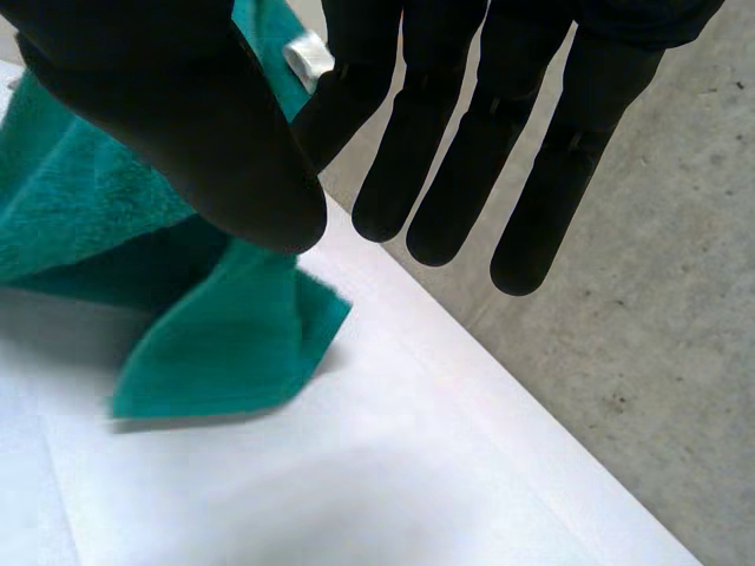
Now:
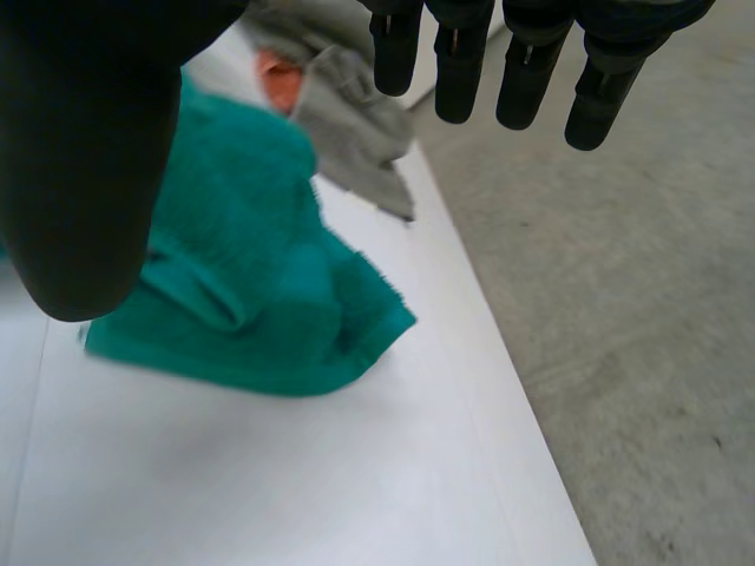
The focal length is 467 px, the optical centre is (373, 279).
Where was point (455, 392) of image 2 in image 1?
[405, 354]
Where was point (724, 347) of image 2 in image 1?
[595, 228]
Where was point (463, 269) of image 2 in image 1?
[379, 256]
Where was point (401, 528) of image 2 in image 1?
[392, 468]
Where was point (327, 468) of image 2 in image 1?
[312, 445]
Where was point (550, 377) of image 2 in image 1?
[484, 312]
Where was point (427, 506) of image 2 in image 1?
[409, 446]
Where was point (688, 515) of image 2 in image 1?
[623, 369]
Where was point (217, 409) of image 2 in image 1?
[203, 432]
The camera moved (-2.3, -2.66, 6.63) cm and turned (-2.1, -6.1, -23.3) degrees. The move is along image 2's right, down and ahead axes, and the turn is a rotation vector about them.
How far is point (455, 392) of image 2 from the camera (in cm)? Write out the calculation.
In image 1: (405, 354)
Lens distortion: small
Without the rotation = (405, 354) rotated by (2.1, 6.1, 23.3) degrees = (425, 354)
Parallax in y = 354 - 392 = -38 px
Pixels from centre = 354 - 279 = 75 px
Depth = (focal length * move down - pixels from centre * move ahead) / parallax = (467 * (-2.66) - 75 * 6.63) / (-38) = (-1242.22 - 497.25) / (-38) = -1739.47 / (-38) = 45.8 cm
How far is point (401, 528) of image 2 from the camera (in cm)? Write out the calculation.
In image 1: (392, 468)
Lens distortion: small
Without the rotation = (392, 468) rotated by (2.1, 6.1, 23.3) degrees = (368, 451)
Parallax in y = 451 - 528 = -77 px
Pixels from centre = 451 - 279 = 172 px
Depth = (focal length * move down - pixels from centre * move ahead) / parallax = (467 * (-2.66) - 172 * 6.63) / (-77) = (-1242.22 - 1140.36) / (-77) = -2382.58 / (-77) = 30.9 cm
